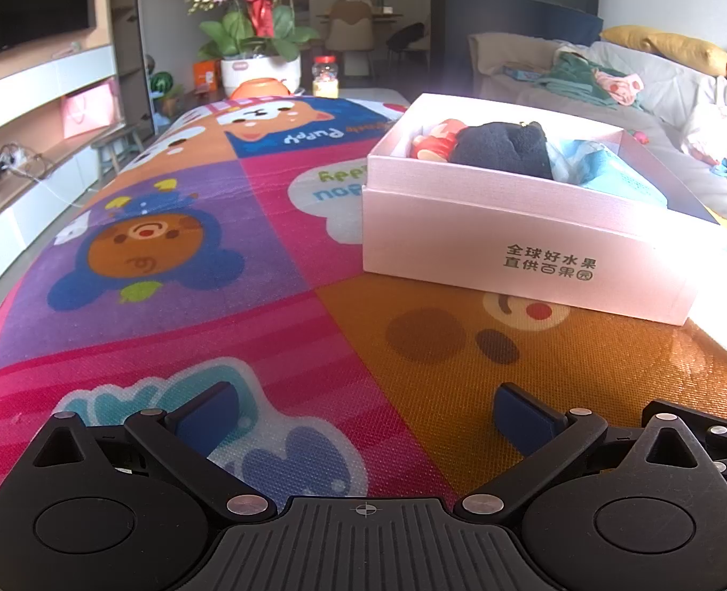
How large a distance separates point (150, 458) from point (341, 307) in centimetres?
13.3

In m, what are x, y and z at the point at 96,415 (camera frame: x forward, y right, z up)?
(0.134, -0.112, -0.050)

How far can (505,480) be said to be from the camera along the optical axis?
0.067 m

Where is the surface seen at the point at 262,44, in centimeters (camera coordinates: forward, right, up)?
(97.0, -29.3, 73.1)

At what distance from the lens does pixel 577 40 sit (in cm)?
162.6

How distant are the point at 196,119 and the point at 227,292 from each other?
37.9cm

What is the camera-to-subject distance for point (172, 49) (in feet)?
8.485

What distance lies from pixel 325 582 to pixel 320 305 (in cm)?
16.0

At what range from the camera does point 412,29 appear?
3270mm

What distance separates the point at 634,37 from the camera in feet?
3.974

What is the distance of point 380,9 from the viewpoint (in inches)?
124.26

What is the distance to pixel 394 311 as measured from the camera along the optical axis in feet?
0.640

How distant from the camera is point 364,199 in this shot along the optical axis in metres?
0.193

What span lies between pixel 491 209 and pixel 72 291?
23.7cm

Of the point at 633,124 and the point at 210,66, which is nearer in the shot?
the point at 633,124

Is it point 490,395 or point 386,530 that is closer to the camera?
point 386,530

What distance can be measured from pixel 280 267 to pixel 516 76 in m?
1.673

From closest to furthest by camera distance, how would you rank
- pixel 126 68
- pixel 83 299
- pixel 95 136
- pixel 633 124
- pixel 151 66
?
pixel 83 299
pixel 633 124
pixel 95 136
pixel 126 68
pixel 151 66

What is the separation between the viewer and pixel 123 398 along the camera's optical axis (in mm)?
144

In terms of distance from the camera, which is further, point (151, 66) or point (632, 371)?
point (151, 66)

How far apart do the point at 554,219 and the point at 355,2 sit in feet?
12.720

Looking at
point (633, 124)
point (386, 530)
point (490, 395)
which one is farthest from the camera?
point (633, 124)

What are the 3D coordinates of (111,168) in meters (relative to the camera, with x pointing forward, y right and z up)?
(1.789, -1.376, 0.692)
